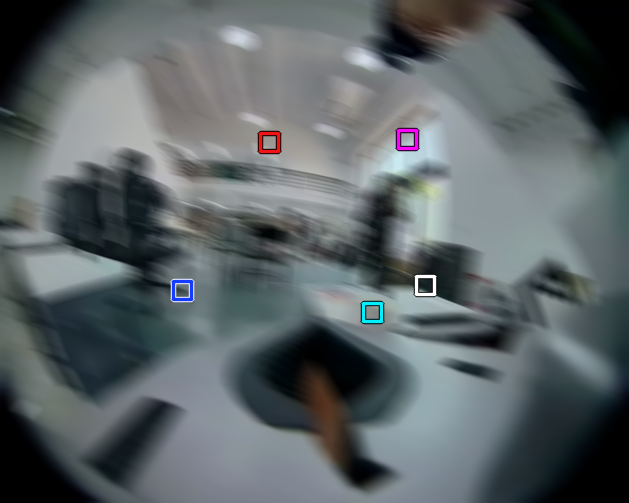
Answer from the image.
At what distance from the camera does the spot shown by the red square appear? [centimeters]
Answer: 531
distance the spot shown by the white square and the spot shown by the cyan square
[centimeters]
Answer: 199
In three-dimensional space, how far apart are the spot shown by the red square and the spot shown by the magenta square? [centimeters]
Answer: 515
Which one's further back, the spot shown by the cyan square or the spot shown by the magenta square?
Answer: spot shown by the magenta square
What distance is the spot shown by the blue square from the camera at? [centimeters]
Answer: 105
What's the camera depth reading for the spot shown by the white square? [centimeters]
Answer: 165
